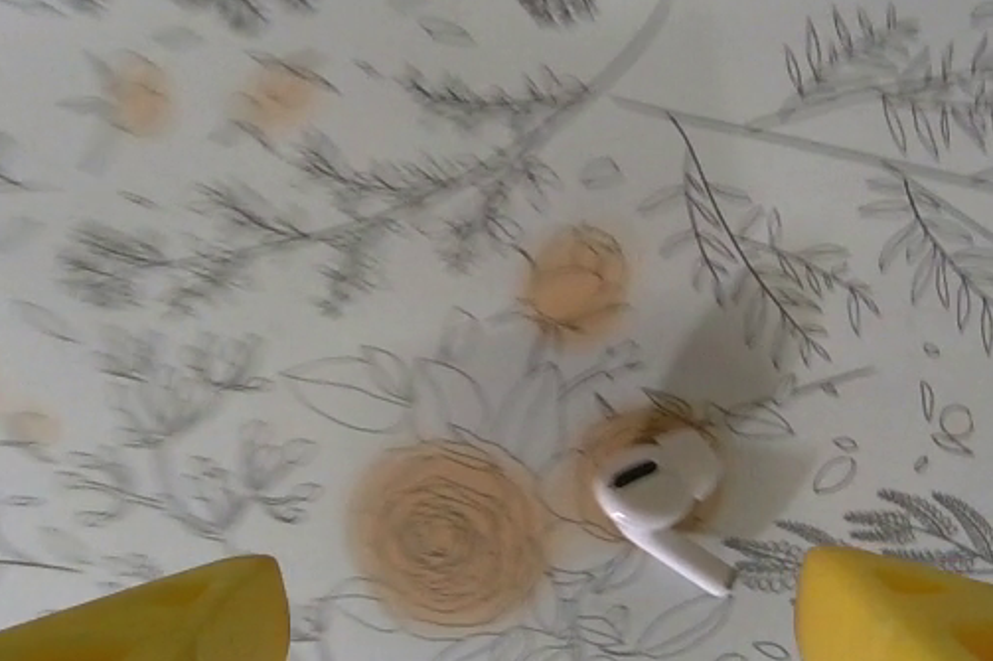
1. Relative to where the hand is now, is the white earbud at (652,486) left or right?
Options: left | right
right
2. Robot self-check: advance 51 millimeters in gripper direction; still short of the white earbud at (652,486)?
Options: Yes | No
No
